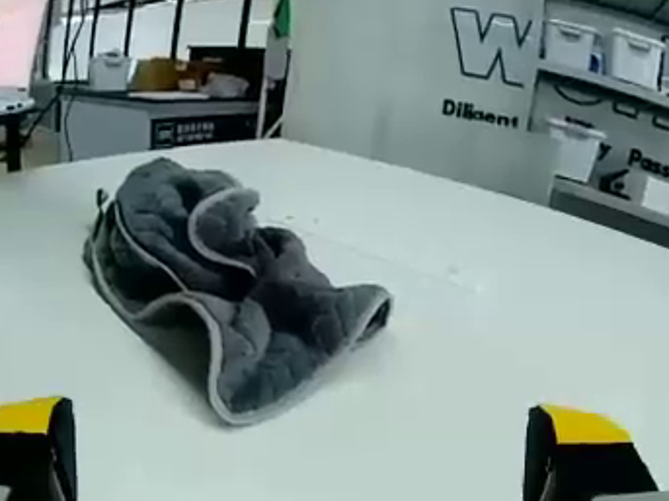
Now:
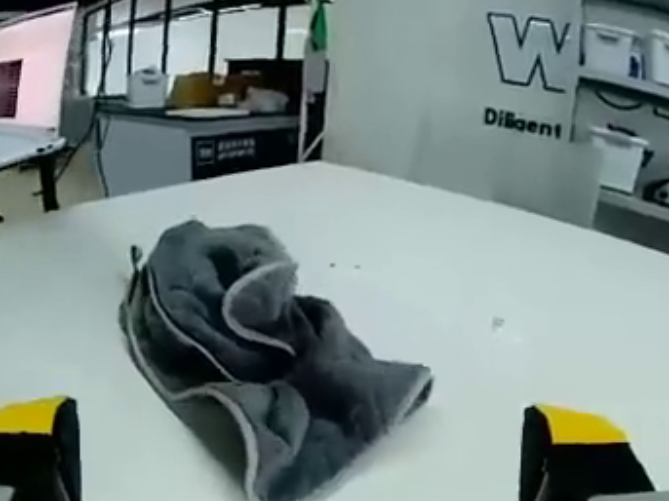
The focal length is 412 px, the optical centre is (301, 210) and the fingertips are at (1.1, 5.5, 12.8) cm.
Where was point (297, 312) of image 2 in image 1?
[258, 241]
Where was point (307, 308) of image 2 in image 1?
[268, 237]
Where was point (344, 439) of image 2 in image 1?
[306, 350]
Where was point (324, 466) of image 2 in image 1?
[287, 377]
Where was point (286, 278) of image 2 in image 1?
[249, 205]
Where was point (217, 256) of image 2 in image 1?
[183, 187]
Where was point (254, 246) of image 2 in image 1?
[218, 184]
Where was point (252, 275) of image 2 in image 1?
[217, 196]
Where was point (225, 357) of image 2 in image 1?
[188, 278]
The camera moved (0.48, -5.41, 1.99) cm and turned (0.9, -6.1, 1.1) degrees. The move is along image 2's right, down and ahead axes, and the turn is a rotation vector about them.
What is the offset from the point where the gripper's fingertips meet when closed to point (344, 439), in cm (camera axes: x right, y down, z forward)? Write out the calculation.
Match in image 1: (306, 350)
Lens distortion: too large to triangulate
Depth by eye ≈ 24.5 cm
Right of the camera ≈ 2.9 cm
Down from the camera ≈ 15.4 cm
From the fingertips = (right, down, depth) − fingertips = (2.9, 15.4, 24.5) − (1.1, 5.5, 12.8) = (1.8, 9.9, 11.7) cm
Between the fingers? no
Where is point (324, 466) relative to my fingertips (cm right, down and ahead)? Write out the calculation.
Match in image 1: (287, 377)
Lens distortion: too large to triangulate
Depth by eye ≈ 22.7 cm
Right of the camera ≈ 1.5 cm
Down from the camera ≈ 16.5 cm
From the fingertips = (right, down, depth) − fingertips = (1.5, 16.5, 22.7) − (1.1, 5.5, 12.8) = (0.4, 11.0, 9.9) cm
Between the fingers? no
